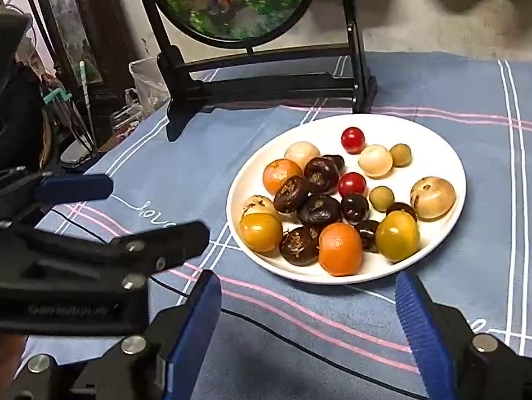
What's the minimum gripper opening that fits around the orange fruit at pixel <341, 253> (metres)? Roughly 0.037 metres.
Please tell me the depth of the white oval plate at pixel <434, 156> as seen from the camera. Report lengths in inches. Roughly 14.8 inches.
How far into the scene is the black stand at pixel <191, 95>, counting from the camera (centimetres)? Roughly 61.5 centimetres.
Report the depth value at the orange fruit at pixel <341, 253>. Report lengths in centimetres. Roughly 28.4 centimetres.
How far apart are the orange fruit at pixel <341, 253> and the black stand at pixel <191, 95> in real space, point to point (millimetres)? Roughly 476 millimetres.
